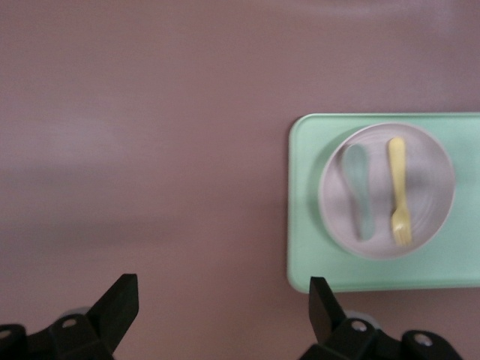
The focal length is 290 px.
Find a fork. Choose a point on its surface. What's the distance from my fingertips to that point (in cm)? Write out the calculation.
Where the fingertips would meet: at (224, 293), depth ≈ 16.4 cm
Fork: at (397, 148), depth ≈ 41.3 cm
Ahead = object depth - fingertip depth = 41.3 - 16.4 = 24.9 cm
Right of the fingertips ≈ 23.3 cm
Down from the fingertips ≈ -11.2 cm
Distance = √(ahead² + right² + down²) = √(24.9² + 23.3² + (-11.2)²) = 35.9 cm
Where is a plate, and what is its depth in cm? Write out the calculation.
Location: (430, 174)
Edges: (386, 123), (386, 259)
Apparent size = 259 - 123 = 136 px
Actual size ≈ 19.6 cm
Distance from the camera = focal length × actual size / apparent size = 290 × 19.6 / 136 = 41.8 cm
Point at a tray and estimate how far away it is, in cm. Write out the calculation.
Location: (447, 262)
Edges: (383, 114), (383, 289)
Apparent size = 289 - 114 = 175 px
Actual size ≈ 26.6 cm
Distance from the camera = focal length × actual size / apparent size = 290 × 26.6 / 175 = 44.1 cm
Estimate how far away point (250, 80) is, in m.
0.409
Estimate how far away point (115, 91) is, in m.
0.403
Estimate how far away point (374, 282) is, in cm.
44.3
